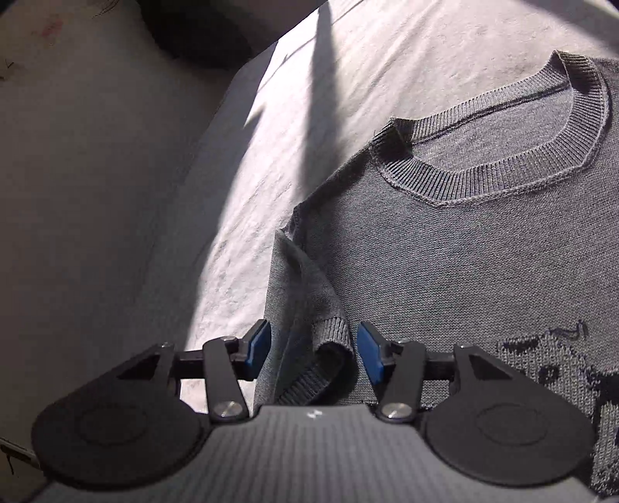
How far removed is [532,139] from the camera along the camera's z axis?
0.122 m

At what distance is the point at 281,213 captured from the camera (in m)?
0.301

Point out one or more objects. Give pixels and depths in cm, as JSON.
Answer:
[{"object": "ribbed round collar", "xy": [503, 170], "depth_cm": 13.2}, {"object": "wall", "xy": [77, 173], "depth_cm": 107.1}, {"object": "ribbed sleeve cuff", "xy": [332, 329], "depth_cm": 15.3}, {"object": "grey knit sweater", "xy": [484, 262], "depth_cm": 12.6}]

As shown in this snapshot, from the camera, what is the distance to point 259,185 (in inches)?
15.03

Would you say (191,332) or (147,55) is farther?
(147,55)

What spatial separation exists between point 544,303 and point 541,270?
0.052ft

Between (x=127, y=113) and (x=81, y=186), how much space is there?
1.790 ft

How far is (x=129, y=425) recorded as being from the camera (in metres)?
0.046

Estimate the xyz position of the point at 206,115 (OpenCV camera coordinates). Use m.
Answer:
(-0.707, -0.942, 1.660)

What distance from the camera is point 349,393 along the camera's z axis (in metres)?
0.133

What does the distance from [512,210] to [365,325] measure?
0.098 m

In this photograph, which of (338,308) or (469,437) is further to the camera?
(338,308)

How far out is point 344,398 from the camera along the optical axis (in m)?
0.134

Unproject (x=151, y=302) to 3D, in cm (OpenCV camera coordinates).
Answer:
(-40.1, 11.3, 63.1)

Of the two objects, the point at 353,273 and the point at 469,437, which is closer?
the point at 469,437

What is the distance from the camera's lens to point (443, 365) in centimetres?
7.9

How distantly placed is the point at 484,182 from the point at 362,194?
0.096 m

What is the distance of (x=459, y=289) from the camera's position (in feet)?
0.429
